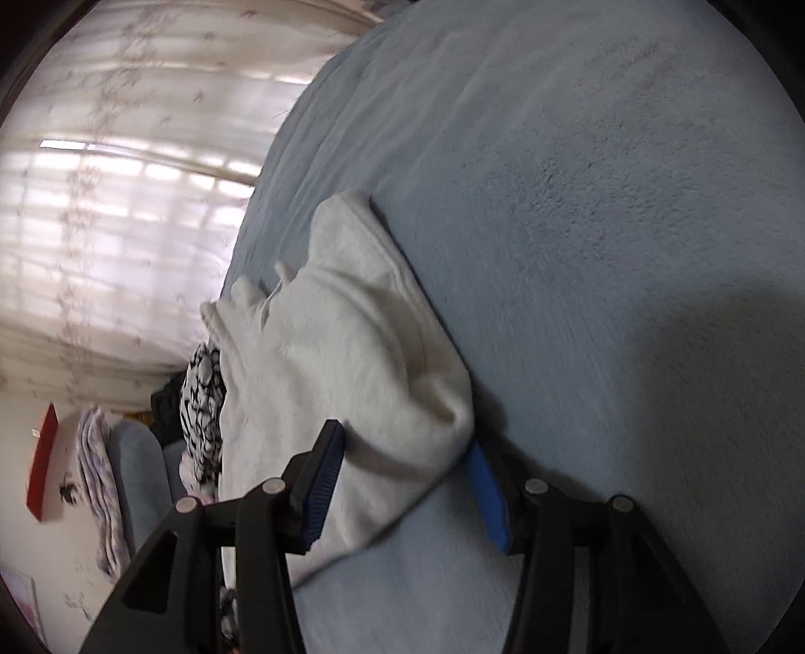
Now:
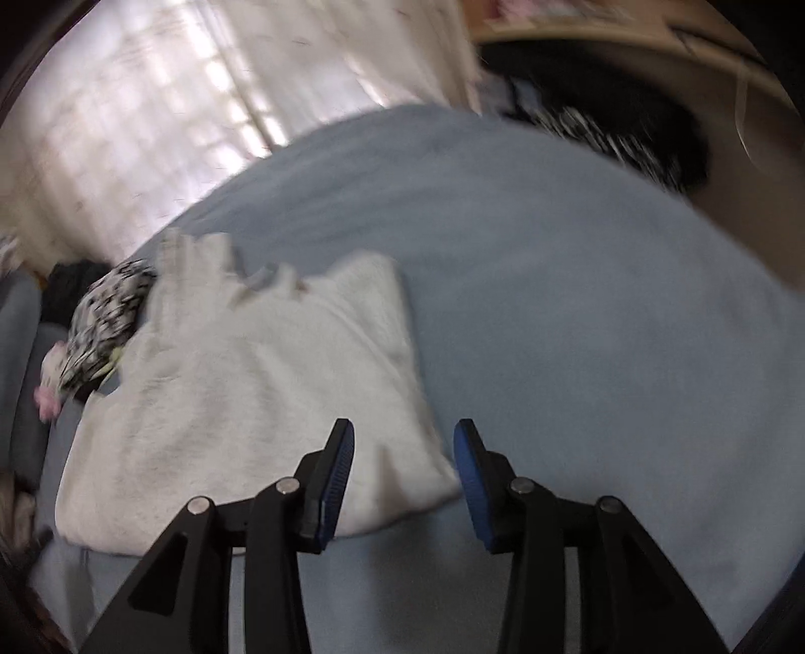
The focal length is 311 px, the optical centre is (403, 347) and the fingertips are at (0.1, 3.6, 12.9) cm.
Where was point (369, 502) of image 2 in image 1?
[376, 494]
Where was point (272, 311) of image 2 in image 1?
[279, 309]
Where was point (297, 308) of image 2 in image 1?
[292, 291]
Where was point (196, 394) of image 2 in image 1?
[257, 422]
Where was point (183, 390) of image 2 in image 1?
[250, 426]
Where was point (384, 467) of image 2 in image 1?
[391, 433]
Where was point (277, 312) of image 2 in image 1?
[282, 306]
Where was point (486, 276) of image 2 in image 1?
[438, 133]
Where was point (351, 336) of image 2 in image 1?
[335, 292]
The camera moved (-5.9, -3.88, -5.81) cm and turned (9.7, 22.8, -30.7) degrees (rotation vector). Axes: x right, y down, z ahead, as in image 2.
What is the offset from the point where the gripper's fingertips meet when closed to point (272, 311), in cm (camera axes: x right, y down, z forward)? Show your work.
Match in image 1: (279, 309)
Lens distortion: small
Without the rotation = (279, 309) rotated by (-9.7, -22.8, 30.7) degrees = (147, 248)
Disparity in x = 147 - 272 = -125 px
Pixels from centre = 147 - 403 = -256 px
Depth = (focal length * move right - pixels from centre * move ahead) / disparity = (311 * (-5.9) - (-256) * (-5.81)) / (-125) = (-1834.9 - 1487.36) / (-125) = -3322.26 / (-125) = 26.6 cm
Right of the camera ≈ -12.0 cm
Down from the camera ≈ -3.3 cm
Offset = (right, down, depth) - fingertips = (-12.0, -3.3, 26.6) - (0.1, 3.6, 12.9) = (-12.1, -6.9, 13.7) cm
Between the fingers? no
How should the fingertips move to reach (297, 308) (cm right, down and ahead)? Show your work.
Match in image 1: (292, 291)
Lens distortion: small
Without the rotation = (292, 291) rotated by (-9.7, -22.8, 30.7) degrees = (178, 241)
Disparity in x = 178 - 297 = -119 px
Pixels from centre = 178 - 403 = -225 px
Depth = (focal length * move right - pixels from centre * move ahead) / disparity = (311 * (-5.9) - (-225) * (-5.81)) / (-119) = (-1834.9 - 1307.25) / (-119) = -3142.15 / (-119) = 26.4 cm
Right of the camera ≈ -9.4 cm
Down from the camera ≈ -3.4 cm
Offset = (right, down, depth) - fingertips = (-9.4, -3.4, 26.4) - (0.1, 3.6, 12.9) = (-9.5, -7.0, 13.5) cm
Between the fingers? no
